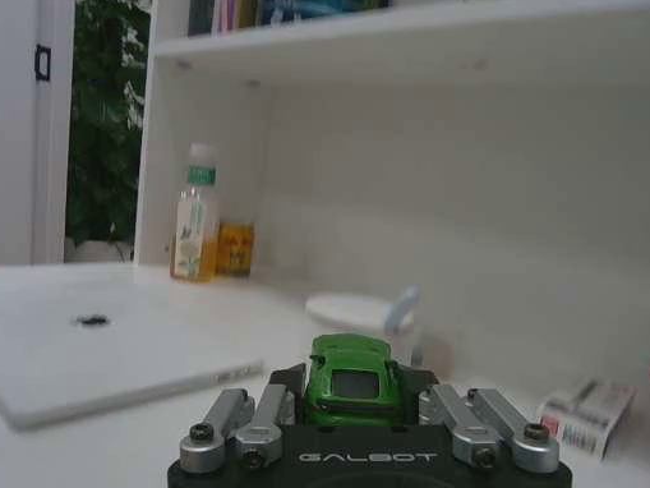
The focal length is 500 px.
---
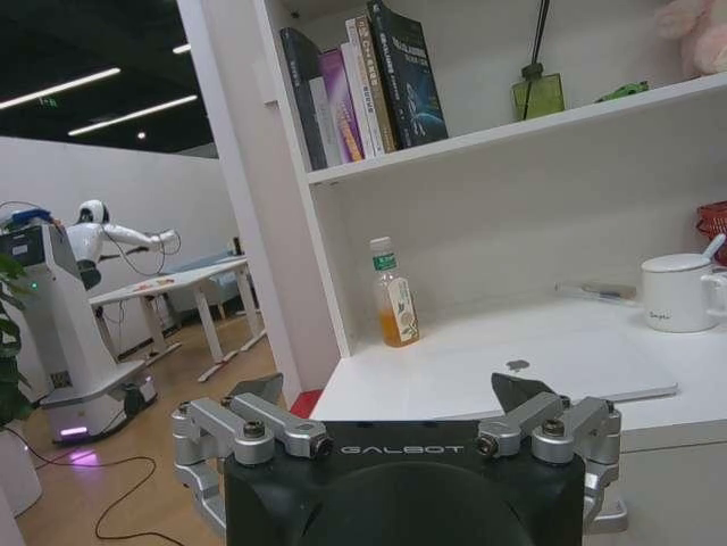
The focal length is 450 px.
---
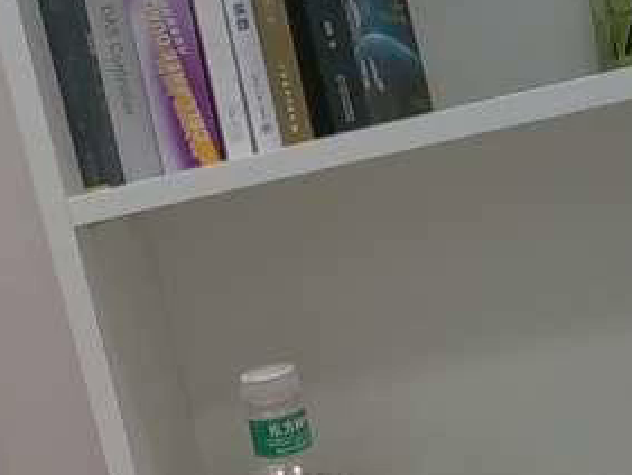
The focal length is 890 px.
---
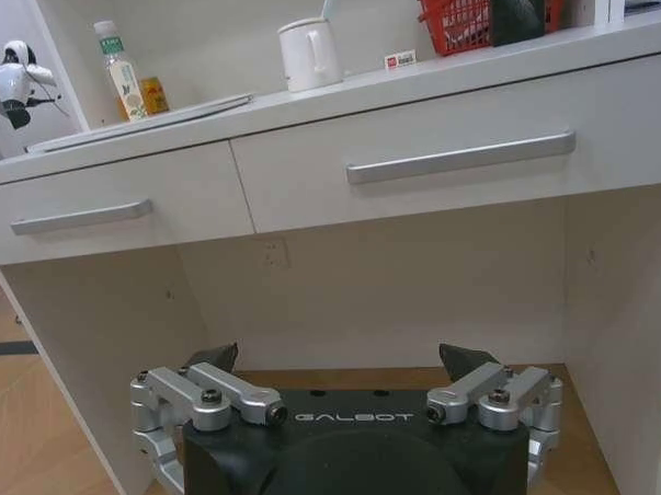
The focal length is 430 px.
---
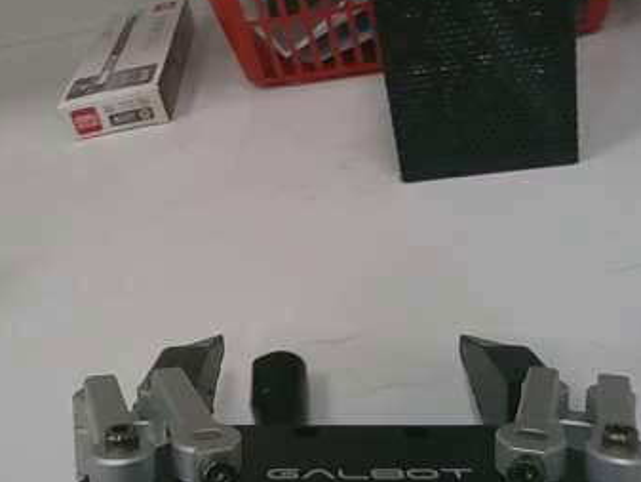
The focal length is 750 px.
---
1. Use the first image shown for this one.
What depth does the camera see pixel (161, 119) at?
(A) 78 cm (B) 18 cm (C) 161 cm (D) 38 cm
(A) 78 cm
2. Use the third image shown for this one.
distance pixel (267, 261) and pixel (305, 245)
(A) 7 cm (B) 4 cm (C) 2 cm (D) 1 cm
(B) 4 cm
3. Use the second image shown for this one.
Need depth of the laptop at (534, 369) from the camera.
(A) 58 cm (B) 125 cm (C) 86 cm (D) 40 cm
(A) 58 cm
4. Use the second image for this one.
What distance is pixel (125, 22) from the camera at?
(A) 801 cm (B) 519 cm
(B) 519 cm
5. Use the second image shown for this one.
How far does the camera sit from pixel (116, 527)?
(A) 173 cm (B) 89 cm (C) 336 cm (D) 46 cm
(A) 173 cm
